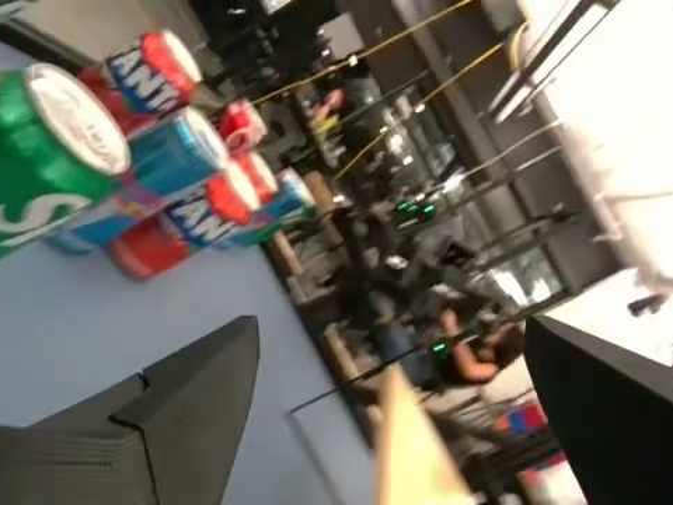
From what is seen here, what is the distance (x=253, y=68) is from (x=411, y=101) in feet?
4.614

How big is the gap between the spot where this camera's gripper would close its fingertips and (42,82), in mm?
198

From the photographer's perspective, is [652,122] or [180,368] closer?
[180,368]

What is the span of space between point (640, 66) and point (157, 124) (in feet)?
12.614

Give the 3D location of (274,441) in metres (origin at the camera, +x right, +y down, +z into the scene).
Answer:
(-0.067, 0.202, 0.484)

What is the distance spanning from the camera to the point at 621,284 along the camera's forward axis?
3.931m

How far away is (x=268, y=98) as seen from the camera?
4.011 meters

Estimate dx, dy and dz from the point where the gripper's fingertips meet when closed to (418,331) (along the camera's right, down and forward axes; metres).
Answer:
(0.116, 0.105, 0.603)

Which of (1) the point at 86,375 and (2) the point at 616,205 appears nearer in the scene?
(1) the point at 86,375

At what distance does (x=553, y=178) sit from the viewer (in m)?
4.025

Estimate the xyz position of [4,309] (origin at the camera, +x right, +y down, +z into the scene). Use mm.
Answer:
(-205, 35, 284)

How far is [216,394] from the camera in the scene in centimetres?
8.2

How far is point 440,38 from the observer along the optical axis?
388.7cm

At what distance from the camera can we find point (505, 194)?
404.0 centimetres

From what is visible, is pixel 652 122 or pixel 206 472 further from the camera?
pixel 652 122

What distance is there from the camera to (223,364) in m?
0.084

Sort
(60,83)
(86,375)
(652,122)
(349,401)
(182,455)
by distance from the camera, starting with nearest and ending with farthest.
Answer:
(182,455), (60,83), (86,375), (349,401), (652,122)

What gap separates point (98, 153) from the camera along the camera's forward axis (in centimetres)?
21.5

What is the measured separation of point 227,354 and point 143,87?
1.328 feet

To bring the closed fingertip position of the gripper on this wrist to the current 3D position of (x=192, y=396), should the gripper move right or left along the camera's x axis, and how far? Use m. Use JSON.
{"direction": "left", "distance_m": 0.037}

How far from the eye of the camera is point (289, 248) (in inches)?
33.38

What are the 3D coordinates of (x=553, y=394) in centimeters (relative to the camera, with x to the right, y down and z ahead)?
(4.5, 2.9, 9.2)

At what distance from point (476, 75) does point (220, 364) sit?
4325 mm

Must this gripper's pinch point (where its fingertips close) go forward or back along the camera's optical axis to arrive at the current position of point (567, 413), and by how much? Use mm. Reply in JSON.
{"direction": "back", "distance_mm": 22}

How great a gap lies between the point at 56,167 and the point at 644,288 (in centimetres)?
464.2

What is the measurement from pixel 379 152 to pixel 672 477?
4075 millimetres

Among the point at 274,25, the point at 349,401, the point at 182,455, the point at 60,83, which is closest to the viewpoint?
the point at 182,455
